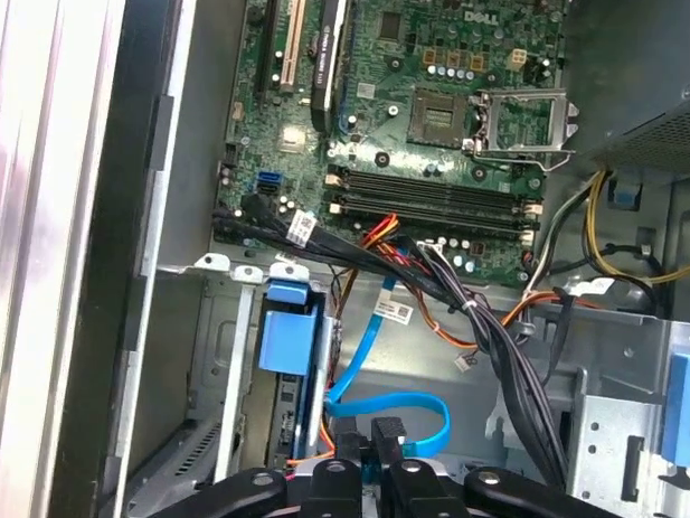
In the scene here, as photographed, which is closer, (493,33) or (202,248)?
(202,248)

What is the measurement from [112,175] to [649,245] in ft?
1.234

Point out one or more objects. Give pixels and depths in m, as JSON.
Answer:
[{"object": "motherboard", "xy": [429, 105], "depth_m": 0.343}, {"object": "disk", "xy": [286, 344], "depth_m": 0.195}]

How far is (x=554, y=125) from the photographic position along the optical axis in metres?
0.326

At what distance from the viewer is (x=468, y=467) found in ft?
1.137

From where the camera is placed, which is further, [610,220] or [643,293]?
[610,220]

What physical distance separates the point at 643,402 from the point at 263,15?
13.76 inches

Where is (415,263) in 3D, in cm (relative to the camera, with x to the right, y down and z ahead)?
(4.5, 0.3, 28.6)

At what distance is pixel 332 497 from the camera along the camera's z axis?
9.8cm

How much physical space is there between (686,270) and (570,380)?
112mm

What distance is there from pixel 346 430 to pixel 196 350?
22.7cm

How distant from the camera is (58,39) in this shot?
0.356 m

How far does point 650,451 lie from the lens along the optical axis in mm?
193

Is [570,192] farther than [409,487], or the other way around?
[570,192]

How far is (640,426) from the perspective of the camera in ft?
0.633

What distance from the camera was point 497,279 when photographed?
0.342 meters

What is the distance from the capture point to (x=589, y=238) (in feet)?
1.042

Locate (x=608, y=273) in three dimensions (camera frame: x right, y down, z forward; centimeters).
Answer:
(18.4, 1.0, 31.1)
